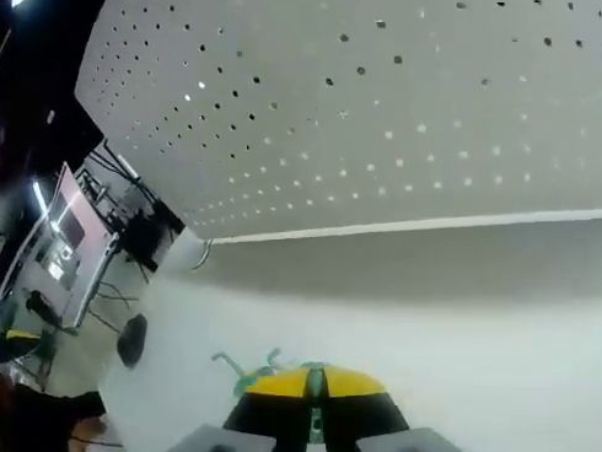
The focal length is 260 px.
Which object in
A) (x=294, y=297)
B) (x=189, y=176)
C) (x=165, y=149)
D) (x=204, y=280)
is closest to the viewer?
(x=294, y=297)

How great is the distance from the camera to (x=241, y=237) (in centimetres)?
37.9

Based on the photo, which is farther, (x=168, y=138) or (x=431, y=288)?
(x=168, y=138)

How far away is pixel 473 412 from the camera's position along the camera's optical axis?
0.335ft

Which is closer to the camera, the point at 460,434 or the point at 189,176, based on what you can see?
the point at 460,434

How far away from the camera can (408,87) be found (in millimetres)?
140

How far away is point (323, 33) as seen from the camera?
132 mm

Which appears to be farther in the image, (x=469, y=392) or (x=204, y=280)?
(x=204, y=280)

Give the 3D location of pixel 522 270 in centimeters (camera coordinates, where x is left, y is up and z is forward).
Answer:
(-16.9, -3.1, 14.3)

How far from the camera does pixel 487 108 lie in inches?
4.84

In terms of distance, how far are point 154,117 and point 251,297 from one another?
23.9 centimetres

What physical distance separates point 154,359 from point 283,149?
342 mm

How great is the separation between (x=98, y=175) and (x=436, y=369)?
219.56 inches

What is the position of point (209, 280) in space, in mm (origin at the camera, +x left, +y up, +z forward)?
(136, -79, 363)

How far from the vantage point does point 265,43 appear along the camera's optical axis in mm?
149

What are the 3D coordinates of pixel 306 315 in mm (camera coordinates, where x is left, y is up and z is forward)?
(-5, -82, 231)

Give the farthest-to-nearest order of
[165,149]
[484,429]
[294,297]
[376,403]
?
[165,149]
[294,297]
[484,429]
[376,403]

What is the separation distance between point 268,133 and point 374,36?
0.12 meters

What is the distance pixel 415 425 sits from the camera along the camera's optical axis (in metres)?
0.12

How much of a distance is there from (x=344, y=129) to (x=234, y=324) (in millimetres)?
229

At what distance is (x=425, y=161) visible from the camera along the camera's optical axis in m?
0.18

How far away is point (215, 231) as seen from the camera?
1.303 ft

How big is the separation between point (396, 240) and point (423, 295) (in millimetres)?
67
